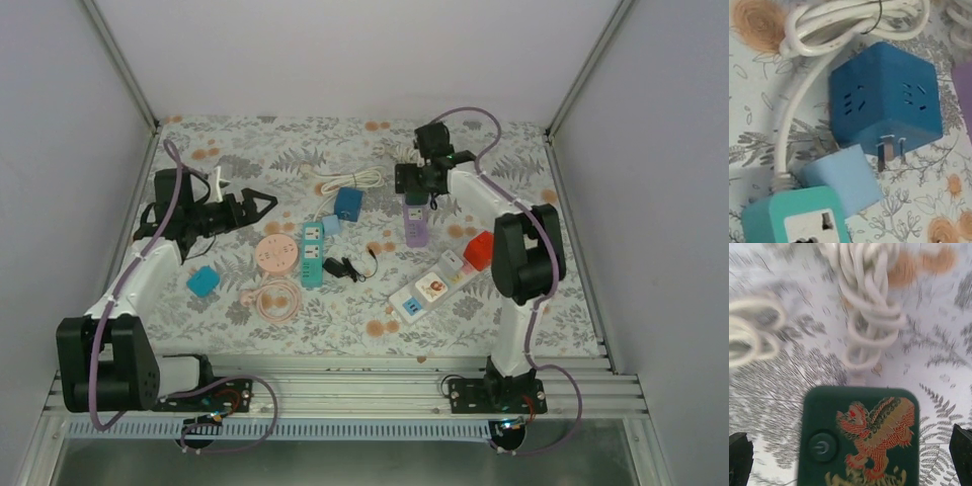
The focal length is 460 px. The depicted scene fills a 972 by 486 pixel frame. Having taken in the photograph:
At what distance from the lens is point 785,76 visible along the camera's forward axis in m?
0.333

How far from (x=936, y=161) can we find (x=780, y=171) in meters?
0.167

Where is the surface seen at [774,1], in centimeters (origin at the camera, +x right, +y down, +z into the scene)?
(-5.3, -8.5, 35.0)

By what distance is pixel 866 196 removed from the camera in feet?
1.003

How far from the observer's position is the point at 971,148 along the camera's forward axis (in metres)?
0.448

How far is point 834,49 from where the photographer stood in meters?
0.329

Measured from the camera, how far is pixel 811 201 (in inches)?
10.75

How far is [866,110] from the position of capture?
313 millimetres

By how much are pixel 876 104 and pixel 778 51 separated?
81 mm

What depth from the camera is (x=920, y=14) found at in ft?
1.379

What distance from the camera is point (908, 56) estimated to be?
0.330 metres

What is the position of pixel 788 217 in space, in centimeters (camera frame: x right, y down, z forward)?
(-3.3, 5.3, 26.0)

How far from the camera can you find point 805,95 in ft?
1.109

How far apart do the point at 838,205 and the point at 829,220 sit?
0.037 ft

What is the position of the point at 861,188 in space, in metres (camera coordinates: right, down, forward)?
(0.008, 0.044, 0.305)
